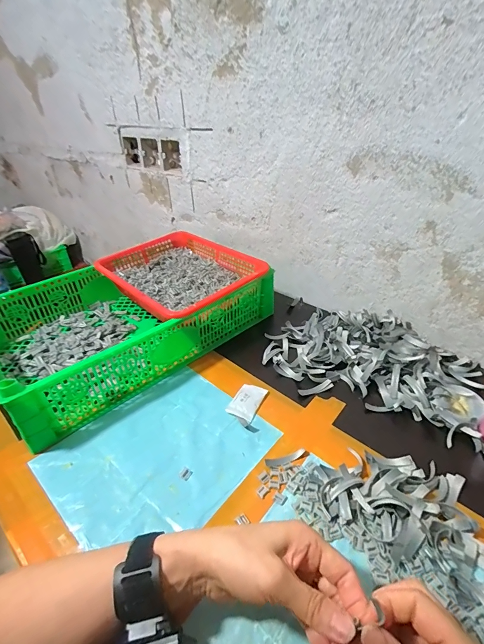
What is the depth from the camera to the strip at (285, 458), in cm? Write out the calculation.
Edge pixels: (265, 465), (306, 453)
Actual size across the view ≈ 5.2 cm
Size in the image = √((306 - 265)² + (465 - 453)²) = 43 px
Focal length ≈ 330 px
Distance from the camera = focal length · actual size / size in the image = 330 · 5.2 / 43 = 39.9 cm
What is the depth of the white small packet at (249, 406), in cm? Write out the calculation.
Edge pixels: (263, 388), (243, 426)
Actual size across the view ≈ 6.3 cm
Size in the image = √((263 - 243)² + (426 - 388)²) = 43 px
Distance from the camera = focal length · actual size / size in the image = 330 · 6.3 / 43 = 48.3 cm
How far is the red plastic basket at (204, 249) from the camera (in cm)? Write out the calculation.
Edge pixels: (94, 262), (269, 269)
Actual size across the view ≈ 35.4 cm
Size in the image = √((269 - 94)² + (269 - 262)²) = 175 px
Distance from the camera = focal length · actual size / size in the image = 330 · 35.4 / 175 = 66.8 cm
